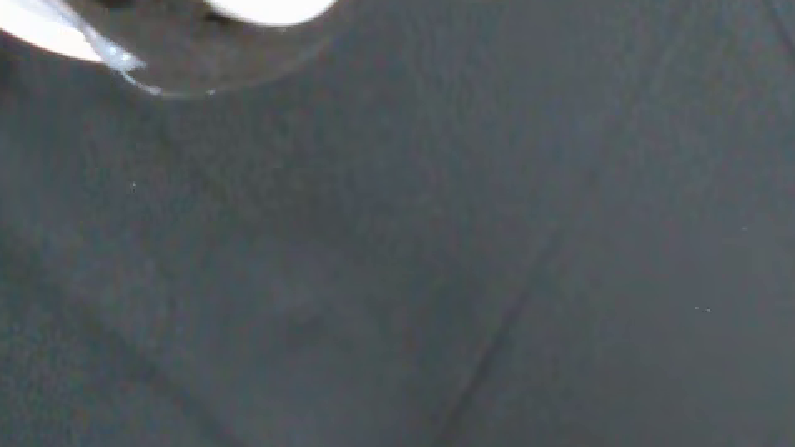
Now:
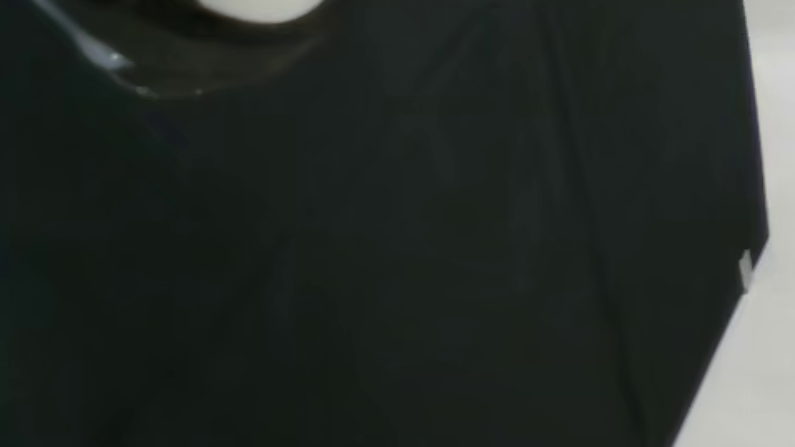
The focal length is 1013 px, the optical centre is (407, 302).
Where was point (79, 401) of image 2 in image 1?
out of view
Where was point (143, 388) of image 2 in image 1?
[430, 446]
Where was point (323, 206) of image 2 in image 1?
[568, 232]
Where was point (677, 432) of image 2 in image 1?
out of view
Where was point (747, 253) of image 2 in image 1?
out of view
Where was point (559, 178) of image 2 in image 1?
out of view
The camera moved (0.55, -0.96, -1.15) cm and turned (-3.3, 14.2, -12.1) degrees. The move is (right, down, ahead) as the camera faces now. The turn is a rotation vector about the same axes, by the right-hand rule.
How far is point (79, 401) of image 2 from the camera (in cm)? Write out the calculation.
Match in image 1: out of view, so can't triangulate
Depth by eye ≈ 37.9 cm
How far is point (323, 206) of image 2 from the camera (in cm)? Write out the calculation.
Match in image 1: (568, 232)
Lens distortion: small
Without the rotation = (568, 232) rotated by (3.3, -14.2, 12.1) degrees = (335, 183)
Shift in y = 183 − 206 = -23 px
Pixels from centre = 183 − 302 = -119 px
Depth = (focal length × move down − pixels from centre × move ahead) ÷ shift = (1013 × (-0.96) − (-119) × (-1.15)) ÷ (-23) = (-972.48 − 136.85) ÷ (-23) = -1109.33 ÷ (-23) = 48.2 cm
